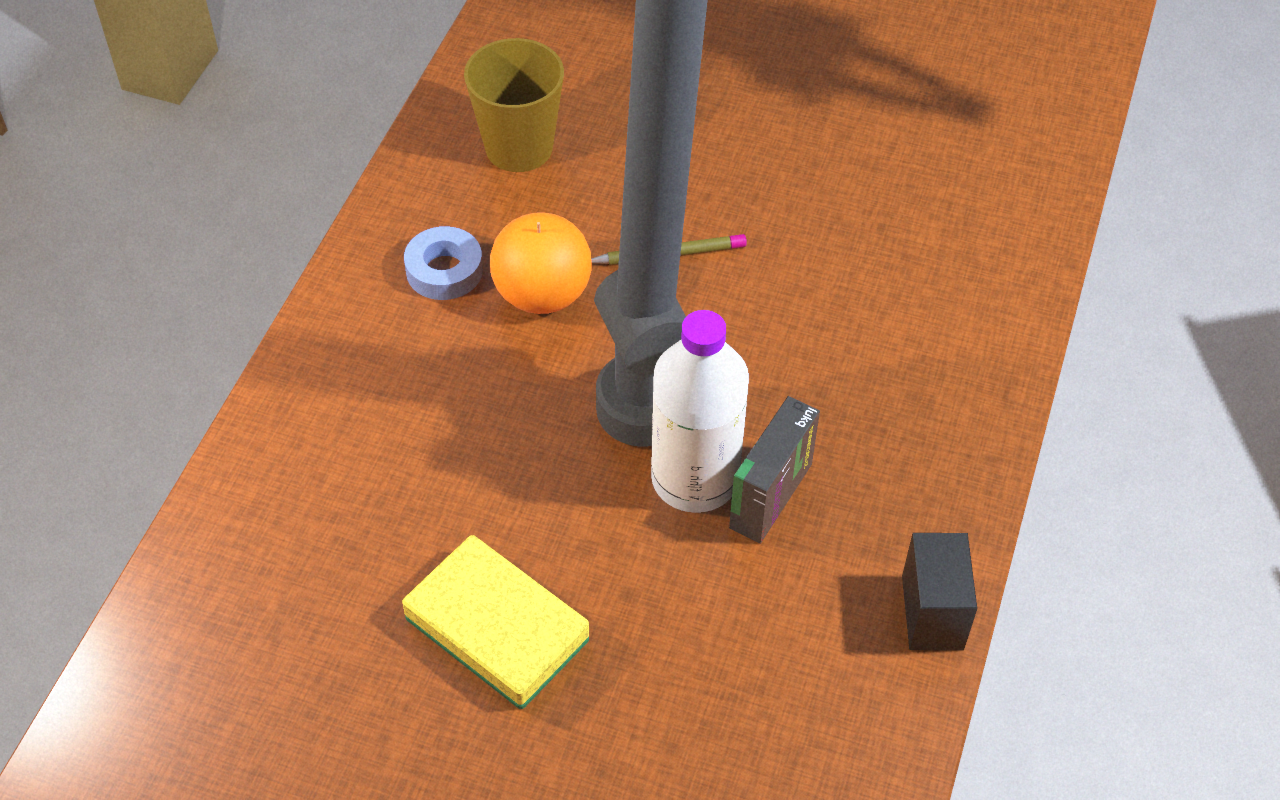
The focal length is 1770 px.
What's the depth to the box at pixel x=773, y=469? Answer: roughly 1.3 meters
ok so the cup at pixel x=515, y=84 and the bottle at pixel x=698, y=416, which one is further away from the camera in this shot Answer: the cup
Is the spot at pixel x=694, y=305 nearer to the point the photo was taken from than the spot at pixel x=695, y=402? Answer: no
